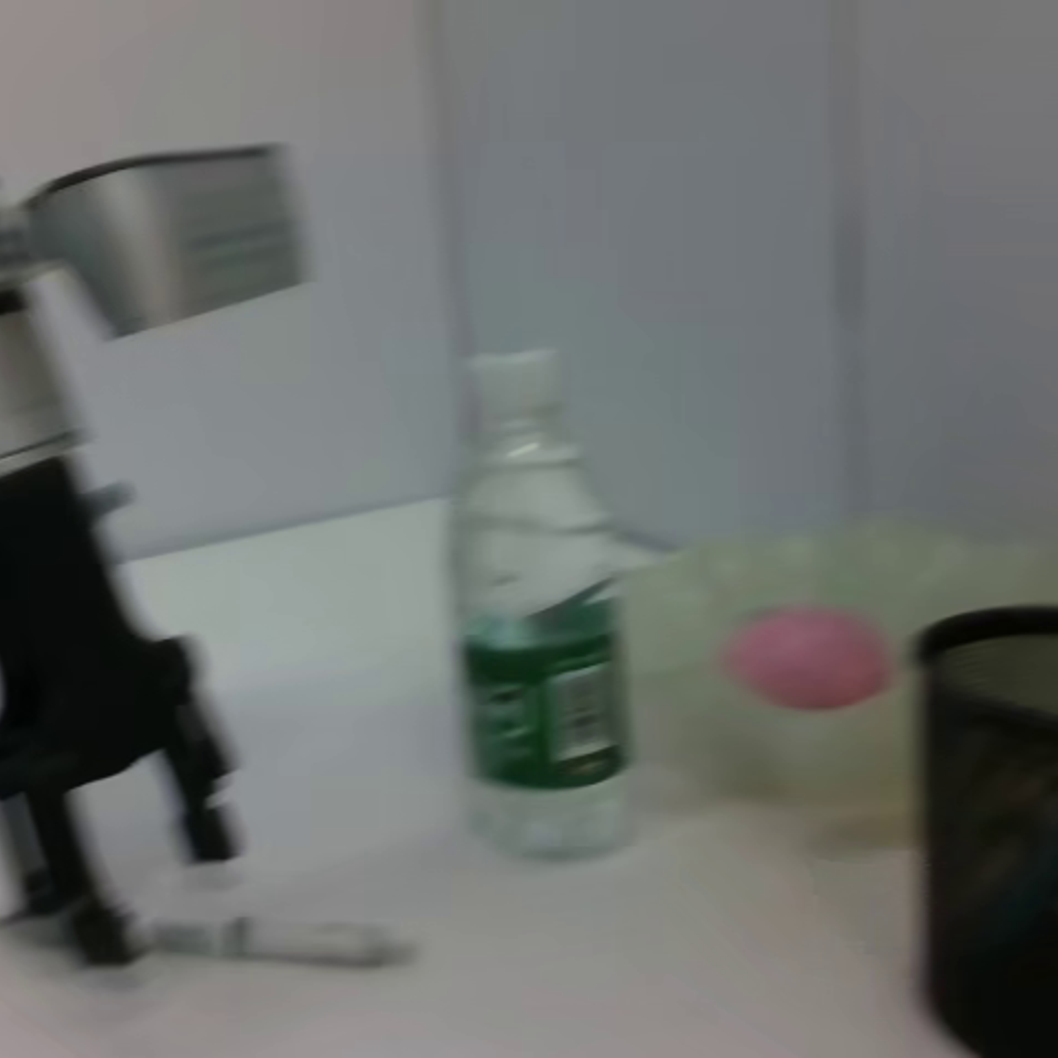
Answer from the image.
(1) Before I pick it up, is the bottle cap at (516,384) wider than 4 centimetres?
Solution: no
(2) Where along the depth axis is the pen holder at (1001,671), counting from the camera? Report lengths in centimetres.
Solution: 37.9
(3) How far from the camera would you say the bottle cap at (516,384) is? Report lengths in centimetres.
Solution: 43.8
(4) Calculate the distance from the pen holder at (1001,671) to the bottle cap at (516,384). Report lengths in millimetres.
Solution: 168
